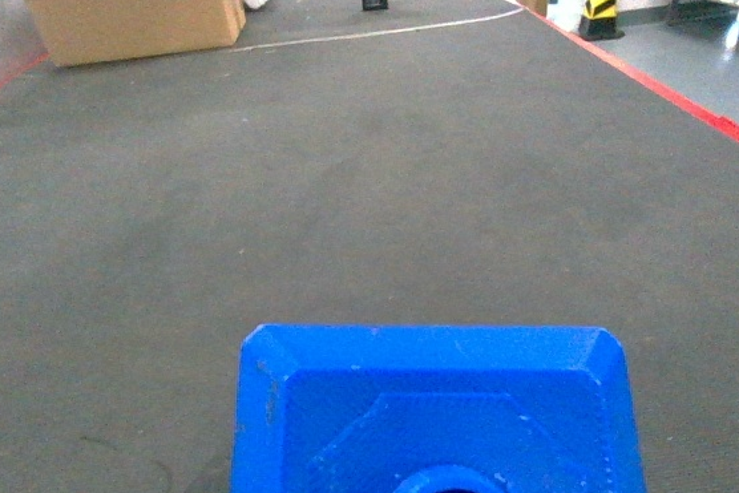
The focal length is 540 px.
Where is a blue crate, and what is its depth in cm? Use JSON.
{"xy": [412, 460], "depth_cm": 6.3}
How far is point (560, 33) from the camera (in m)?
1.124
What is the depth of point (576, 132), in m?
0.745
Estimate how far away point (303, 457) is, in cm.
6.1
